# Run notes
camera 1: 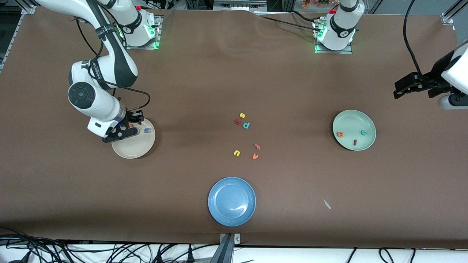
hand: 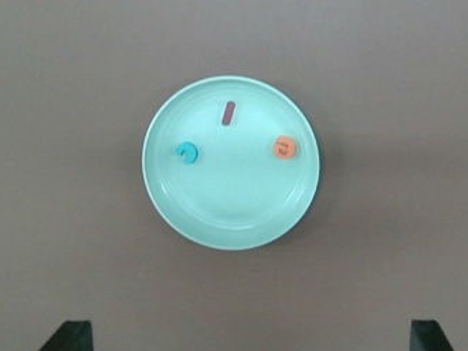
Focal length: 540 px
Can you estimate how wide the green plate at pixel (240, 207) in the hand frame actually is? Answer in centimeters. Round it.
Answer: approx. 20 centimeters
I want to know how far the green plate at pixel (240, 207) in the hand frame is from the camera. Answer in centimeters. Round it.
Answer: approx. 63 centimeters
